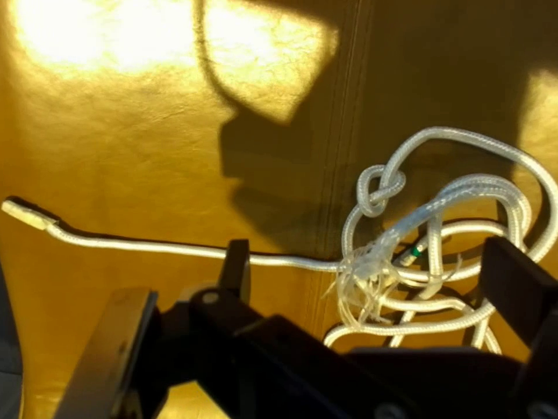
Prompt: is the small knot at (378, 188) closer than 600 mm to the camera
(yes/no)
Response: Yes

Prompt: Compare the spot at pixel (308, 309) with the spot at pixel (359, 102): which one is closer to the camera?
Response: The spot at pixel (359, 102)

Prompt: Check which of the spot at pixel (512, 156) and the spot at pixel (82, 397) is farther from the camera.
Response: The spot at pixel (512, 156)

